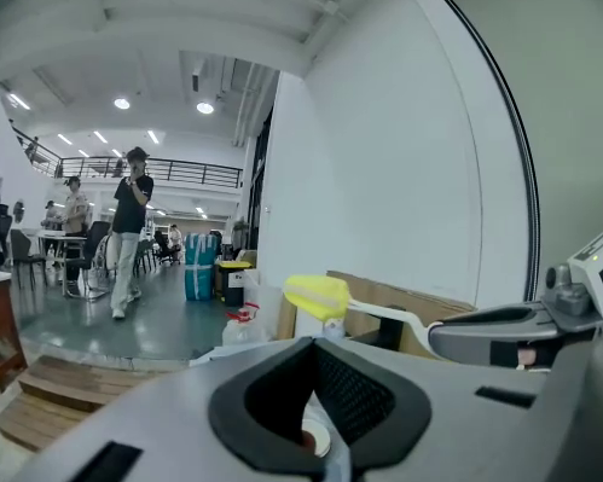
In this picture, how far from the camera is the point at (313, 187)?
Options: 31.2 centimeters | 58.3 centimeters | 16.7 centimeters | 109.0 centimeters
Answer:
109.0 centimeters
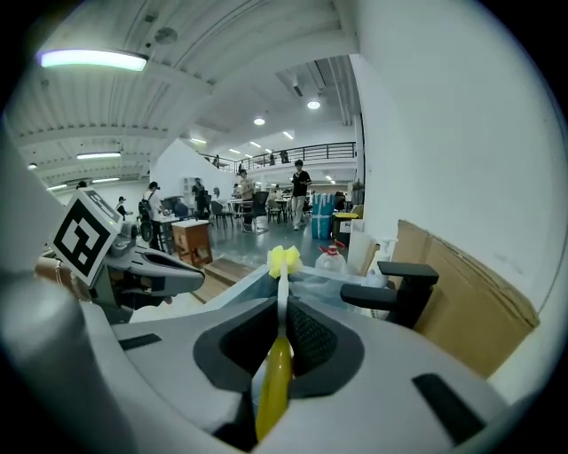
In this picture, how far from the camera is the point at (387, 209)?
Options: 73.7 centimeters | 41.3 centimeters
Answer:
73.7 centimeters
